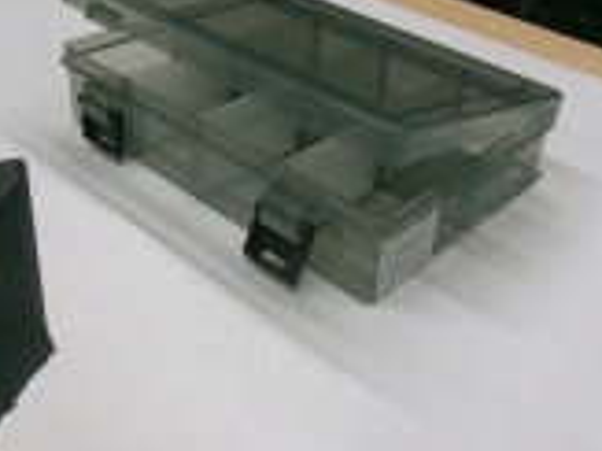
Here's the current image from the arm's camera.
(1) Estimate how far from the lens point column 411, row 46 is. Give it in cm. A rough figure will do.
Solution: 39 cm
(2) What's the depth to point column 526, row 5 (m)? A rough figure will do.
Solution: 2.00 m
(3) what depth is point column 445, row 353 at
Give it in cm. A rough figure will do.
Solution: 28 cm
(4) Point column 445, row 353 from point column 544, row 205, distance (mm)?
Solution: 113 mm
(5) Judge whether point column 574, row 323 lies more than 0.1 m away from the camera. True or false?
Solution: true
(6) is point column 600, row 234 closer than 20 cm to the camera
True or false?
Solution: false
